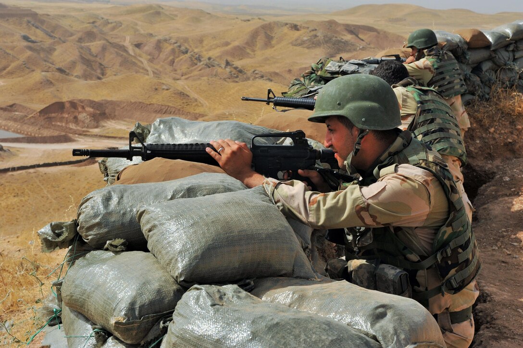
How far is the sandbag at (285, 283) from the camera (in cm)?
199.8
